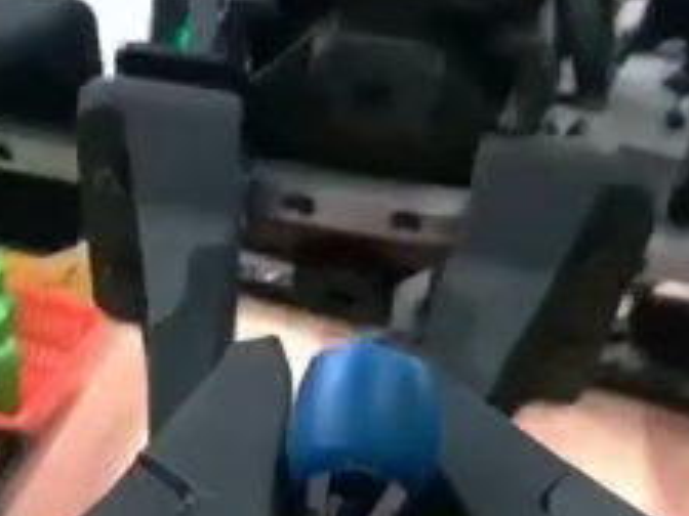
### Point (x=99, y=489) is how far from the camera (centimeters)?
56.2

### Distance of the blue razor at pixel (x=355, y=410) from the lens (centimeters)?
7.9

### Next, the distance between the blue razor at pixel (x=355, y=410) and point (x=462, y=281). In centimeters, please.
8.3

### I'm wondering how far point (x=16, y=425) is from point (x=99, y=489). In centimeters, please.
7.3

